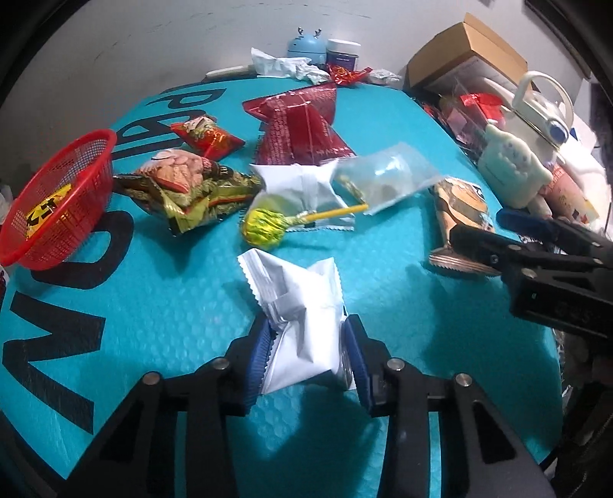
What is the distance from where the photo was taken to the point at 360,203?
0.576 feet

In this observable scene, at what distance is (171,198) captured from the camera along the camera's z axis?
0.335 ft

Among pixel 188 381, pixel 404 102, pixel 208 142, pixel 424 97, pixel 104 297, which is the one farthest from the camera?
pixel 424 97

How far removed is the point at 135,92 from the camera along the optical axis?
0.387 m

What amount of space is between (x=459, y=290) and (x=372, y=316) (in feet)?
0.250

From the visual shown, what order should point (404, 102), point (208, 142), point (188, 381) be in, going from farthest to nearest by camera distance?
point (404, 102) > point (208, 142) > point (188, 381)

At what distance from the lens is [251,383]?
0.070 meters

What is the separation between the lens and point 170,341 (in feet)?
0.378

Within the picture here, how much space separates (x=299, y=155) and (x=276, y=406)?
0.177m

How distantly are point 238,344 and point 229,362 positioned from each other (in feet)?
0.043

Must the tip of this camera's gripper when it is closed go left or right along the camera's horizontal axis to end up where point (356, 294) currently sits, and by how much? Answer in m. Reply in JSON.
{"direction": "right", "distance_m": 0.032}

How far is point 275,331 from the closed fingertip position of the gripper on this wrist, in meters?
0.028

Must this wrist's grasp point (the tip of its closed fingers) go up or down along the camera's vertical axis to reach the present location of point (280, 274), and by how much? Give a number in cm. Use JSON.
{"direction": "up", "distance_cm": 2.8}

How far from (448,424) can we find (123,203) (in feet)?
0.891

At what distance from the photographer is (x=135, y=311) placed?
0.399ft

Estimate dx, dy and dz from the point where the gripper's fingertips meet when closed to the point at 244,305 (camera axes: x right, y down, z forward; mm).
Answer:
(-35, -8, 2)

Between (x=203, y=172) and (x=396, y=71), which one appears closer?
(x=203, y=172)

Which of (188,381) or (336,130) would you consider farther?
(336,130)

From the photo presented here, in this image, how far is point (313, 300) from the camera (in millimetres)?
100

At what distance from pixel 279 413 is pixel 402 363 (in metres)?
0.069

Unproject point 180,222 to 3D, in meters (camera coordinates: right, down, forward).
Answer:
(-0.060, -0.018, 0.101)

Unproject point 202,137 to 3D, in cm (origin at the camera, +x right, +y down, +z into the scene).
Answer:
(-9.7, -11.5, 18.5)

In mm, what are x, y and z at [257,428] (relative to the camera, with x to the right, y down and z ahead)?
(-24, 86, 95)

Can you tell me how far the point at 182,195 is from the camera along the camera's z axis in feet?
0.344

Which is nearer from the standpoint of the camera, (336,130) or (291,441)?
(291,441)

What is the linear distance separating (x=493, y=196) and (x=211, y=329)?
0.309m

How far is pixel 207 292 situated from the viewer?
134mm
